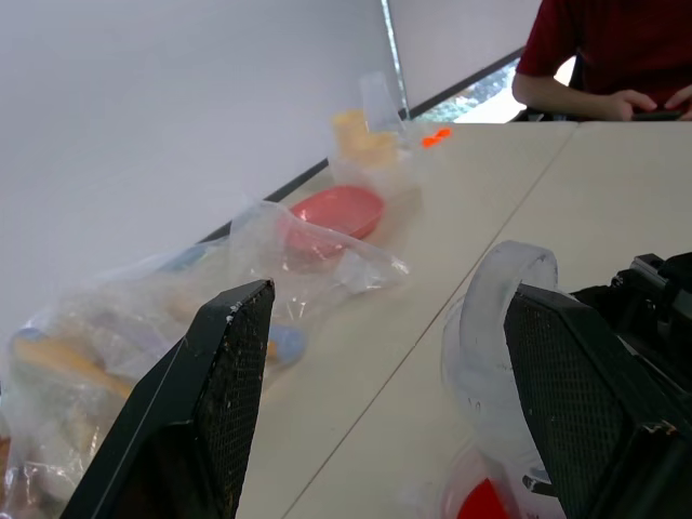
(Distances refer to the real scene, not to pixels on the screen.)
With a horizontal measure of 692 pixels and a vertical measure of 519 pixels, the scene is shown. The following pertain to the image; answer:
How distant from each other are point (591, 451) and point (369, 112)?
74.0cm

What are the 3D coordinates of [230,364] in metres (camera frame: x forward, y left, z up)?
(0.071, 0.019, -0.017)

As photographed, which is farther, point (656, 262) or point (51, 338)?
point (51, 338)

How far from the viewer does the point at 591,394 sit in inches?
2.61

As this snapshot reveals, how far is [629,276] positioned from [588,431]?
0.160 metres

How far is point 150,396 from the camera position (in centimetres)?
6.2

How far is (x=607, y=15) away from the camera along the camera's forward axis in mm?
891

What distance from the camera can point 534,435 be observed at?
0.085 metres

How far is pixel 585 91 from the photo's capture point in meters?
1.028

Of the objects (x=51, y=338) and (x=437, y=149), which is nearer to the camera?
(x=51, y=338)

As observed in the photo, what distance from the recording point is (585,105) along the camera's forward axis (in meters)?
0.937

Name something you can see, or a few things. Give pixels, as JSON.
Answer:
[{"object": "plunger ring", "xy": [501, 319]}]

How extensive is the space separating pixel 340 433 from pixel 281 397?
7.1cm

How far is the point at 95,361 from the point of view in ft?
1.322

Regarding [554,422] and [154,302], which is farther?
[154,302]

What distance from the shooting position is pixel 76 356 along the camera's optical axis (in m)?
0.410

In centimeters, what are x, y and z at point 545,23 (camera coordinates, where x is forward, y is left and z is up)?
(97.7, -46.3, 55.1)

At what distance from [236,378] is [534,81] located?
1.165 meters
